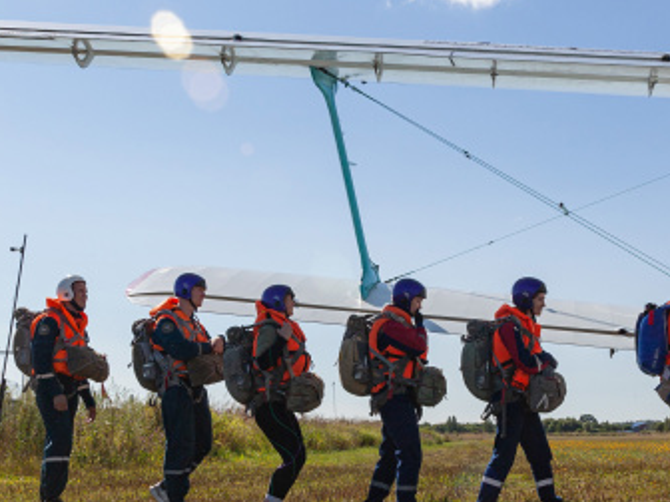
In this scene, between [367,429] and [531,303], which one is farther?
[367,429]

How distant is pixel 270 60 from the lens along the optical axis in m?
13.3

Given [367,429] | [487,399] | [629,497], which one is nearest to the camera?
[487,399]

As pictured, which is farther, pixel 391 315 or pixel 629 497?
pixel 629 497

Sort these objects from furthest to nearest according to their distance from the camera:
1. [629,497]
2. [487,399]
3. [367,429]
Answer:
[367,429] → [629,497] → [487,399]

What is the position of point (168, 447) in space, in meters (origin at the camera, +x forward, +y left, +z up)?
(11.63, 1.79, -2.12)

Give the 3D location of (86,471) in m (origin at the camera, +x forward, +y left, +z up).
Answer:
(21.00, 4.81, -4.29)

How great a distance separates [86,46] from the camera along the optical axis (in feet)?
42.9

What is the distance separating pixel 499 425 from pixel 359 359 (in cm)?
162

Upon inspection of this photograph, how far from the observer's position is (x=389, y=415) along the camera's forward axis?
36.0ft

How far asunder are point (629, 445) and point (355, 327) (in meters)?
30.6

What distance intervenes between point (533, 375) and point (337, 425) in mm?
29765

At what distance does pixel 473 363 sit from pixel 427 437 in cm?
3856

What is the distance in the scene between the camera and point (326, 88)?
1347 centimetres

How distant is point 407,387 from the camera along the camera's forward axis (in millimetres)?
11064

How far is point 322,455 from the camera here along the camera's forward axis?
31.7 m

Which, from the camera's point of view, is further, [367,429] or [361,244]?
[367,429]

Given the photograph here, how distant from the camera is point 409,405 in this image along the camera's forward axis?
11.2 m

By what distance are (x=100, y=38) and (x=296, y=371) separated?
4.71 m

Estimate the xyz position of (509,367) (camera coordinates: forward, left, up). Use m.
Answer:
(10.62, -1.74, -1.17)

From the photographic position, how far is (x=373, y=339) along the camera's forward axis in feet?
36.4

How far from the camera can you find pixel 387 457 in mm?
11153

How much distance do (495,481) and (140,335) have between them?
4.23m
